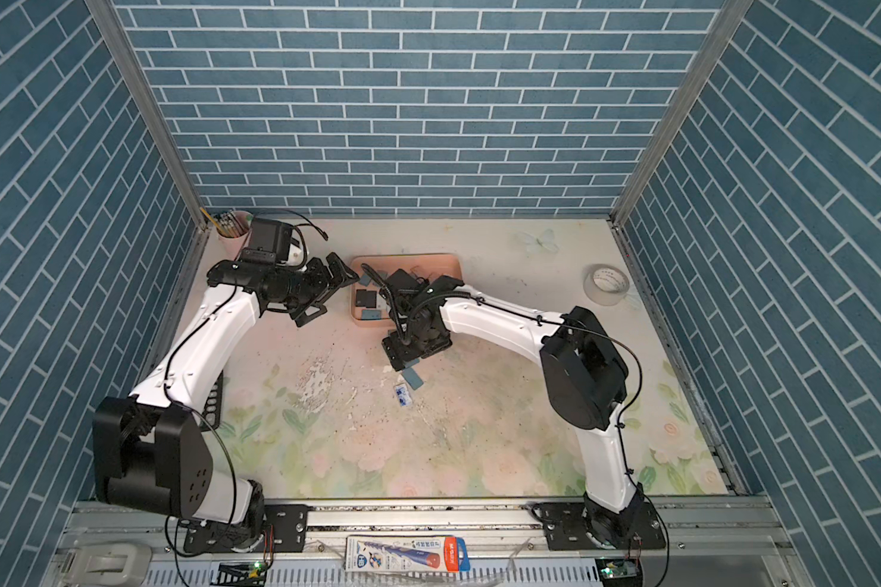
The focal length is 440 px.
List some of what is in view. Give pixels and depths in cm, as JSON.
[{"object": "tape roll", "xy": [605, 284], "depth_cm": 110.1}]
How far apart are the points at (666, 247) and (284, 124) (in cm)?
97.0
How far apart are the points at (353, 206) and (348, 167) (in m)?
0.142
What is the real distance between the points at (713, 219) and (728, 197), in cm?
5.8
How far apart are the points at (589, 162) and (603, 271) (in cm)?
28.7
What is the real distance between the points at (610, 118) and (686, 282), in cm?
41.8
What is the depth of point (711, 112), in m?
0.926
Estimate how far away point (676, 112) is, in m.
0.993
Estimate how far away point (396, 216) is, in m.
1.271
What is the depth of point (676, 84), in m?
0.974
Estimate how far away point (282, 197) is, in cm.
122.6
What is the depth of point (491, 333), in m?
0.618
